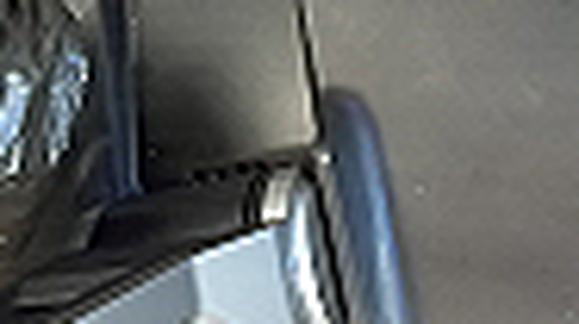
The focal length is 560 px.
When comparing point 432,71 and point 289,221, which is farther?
point 432,71

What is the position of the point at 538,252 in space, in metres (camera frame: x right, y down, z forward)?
(0.157, 0.057, 0.371)

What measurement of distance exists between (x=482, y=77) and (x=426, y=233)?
0.113 metres

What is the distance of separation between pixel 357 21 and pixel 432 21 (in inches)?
2.13

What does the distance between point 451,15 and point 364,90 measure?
0.080m

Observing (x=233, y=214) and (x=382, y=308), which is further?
(x=382, y=308)

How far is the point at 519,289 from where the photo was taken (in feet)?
1.227

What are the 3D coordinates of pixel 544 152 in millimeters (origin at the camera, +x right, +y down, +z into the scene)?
(165, -7, 373)

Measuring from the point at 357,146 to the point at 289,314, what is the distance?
0.131 meters

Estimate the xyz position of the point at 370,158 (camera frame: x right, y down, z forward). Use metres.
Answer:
(0.057, -0.003, 0.402)

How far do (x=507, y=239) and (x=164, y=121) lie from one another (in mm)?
300

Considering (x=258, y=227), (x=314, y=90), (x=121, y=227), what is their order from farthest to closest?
(x=314, y=90)
(x=121, y=227)
(x=258, y=227)

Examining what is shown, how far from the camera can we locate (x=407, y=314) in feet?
1.279

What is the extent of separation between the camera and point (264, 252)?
319mm

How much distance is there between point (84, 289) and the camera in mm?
241

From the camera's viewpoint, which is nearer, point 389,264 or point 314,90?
point 389,264

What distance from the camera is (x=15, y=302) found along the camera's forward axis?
24.9 centimetres

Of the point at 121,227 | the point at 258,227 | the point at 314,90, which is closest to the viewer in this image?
the point at 258,227

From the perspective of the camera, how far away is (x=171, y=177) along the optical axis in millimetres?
500

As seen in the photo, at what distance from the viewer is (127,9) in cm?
53.8

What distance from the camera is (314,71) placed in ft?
1.411

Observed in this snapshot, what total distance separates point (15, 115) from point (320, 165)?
0.190 metres

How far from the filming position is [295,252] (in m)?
0.339
